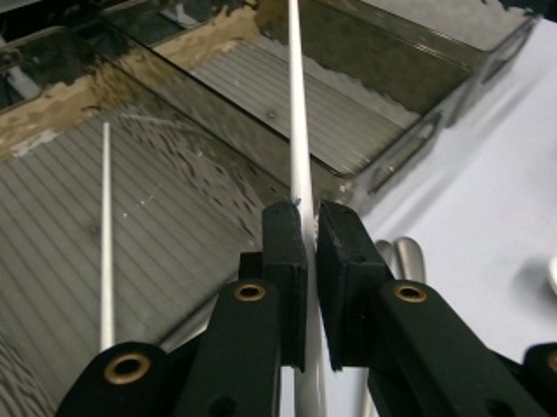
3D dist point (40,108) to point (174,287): 19.6 cm
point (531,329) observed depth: 23.9 cm
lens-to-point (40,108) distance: 30.6 cm
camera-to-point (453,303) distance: 24.7 cm
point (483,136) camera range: 34.4 cm
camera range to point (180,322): 23.1 cm
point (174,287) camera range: 24.5 cm
